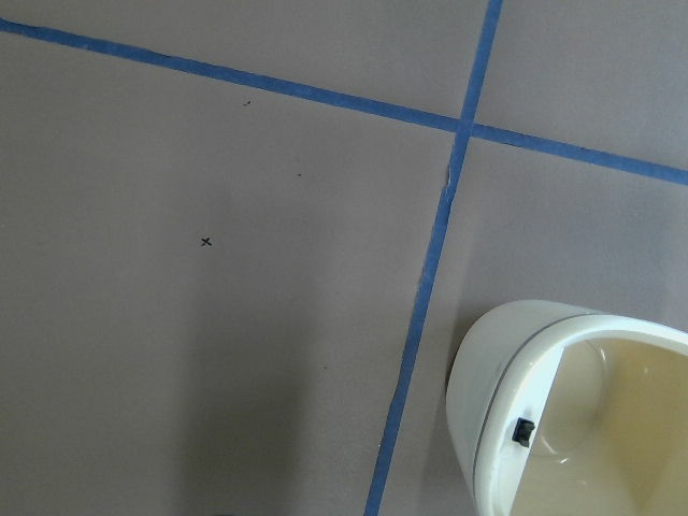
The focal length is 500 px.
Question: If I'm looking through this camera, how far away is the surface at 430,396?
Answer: About 14.5 in from the camera.

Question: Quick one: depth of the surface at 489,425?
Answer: I'd estimate 9.4 in.

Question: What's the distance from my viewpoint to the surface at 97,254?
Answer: It's about 14.7 in away.

